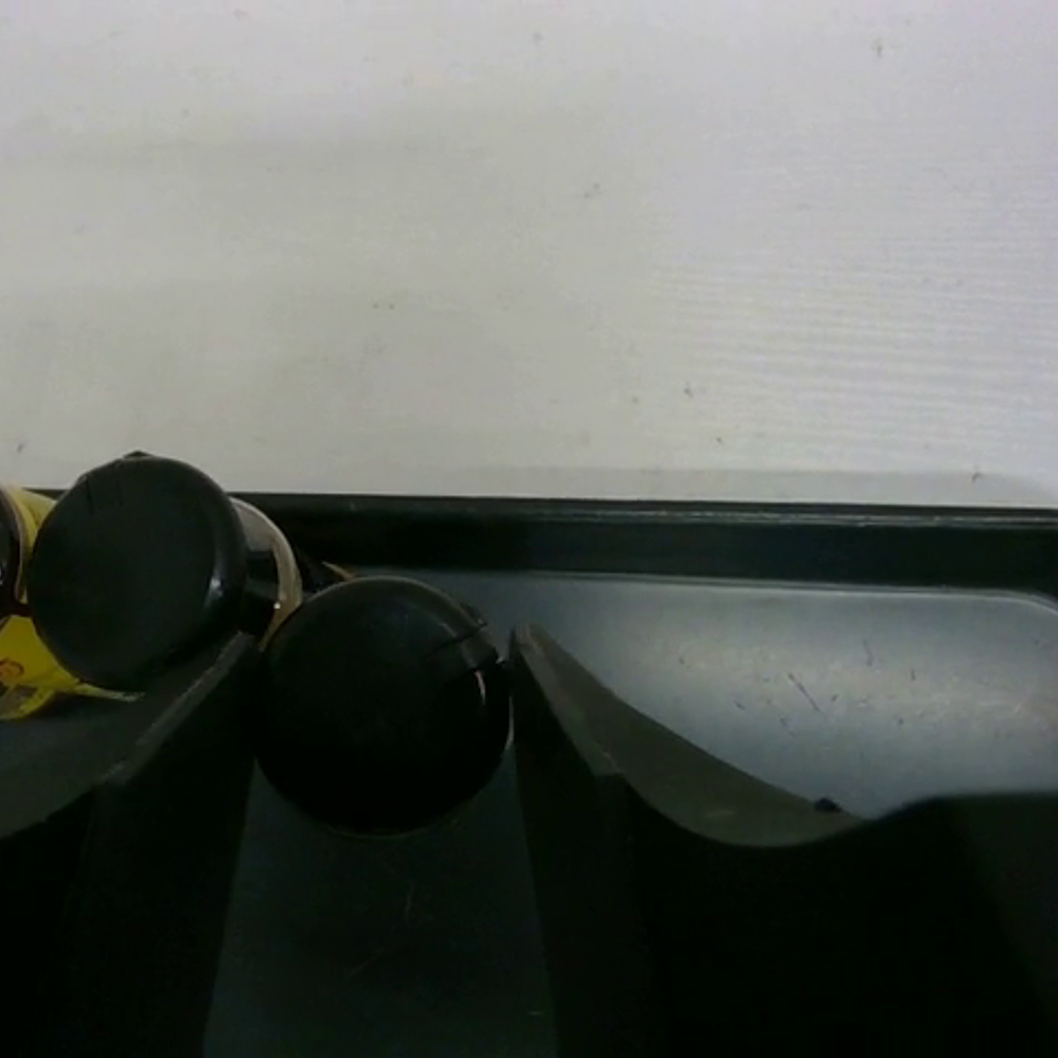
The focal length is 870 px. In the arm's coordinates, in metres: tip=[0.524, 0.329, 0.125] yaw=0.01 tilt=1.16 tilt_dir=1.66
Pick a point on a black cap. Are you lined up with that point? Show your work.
Black cap: pixel (386, 710)
Where the gripper would land if lowered vertically: (382, 649)
Offset right in the image ≈ 0.004 m
Offset up in the image ≈ -0.012 m
Image right, in the arm's axes = (cos(yaw), sin(yaw)) = (cos(0.01), sin(0.01)) = (1.000, 0.010)
Image up, in the arm's axes = (-sin(yaw), cos(yaw)) = (-0.010, 1.000)
Move = offset right * image right + offset up * image up = 0.004 * (1.000, 0.010) + (-0.012) * (-0.010, 1.000) = (0.004, -0.012) m
New position = tip + move = (0.524, 0.329) + (0.004, -0.012) = (0.528, 0.317) m
Length of the move = sqrt(0.004^2 + (-0.012)^2) = 0.013 m
Lined up (within 0.02 m)? 0.013 < 0.02, so yes
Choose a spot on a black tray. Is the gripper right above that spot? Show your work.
Black tray: pixel (871, 660)
Where the gripper would land if lowered vertically: (382, 649)
Offset right in the image ≈ 0.105 m
Offset up in the image ≈ 0.006 m
Image right, in the arm's axes = (cos(yaw), sin(yaw)) = (cos(0.01), sin(0.01)) = (1.000, 0.010)
Image up, in the arm's axes = (-sin(yaw), cos(yaw)) = (-0.010, 1.000)
Move = offset right * image right + offset up * image up = 0.105 * (1.000, 0.010) + 0.006 * (-0.010, 1.000) = (0.105, 0.007) m
New position = tip + move = (0.524, 0.329) + (0.105, 0.007) = (0.629, 0.336) m
Length of the move = sqrt(0.105^2 + 0.007^2) = 0.105 m
Lined up (within 0.02 m)? 0.105 >= 0.02, so no
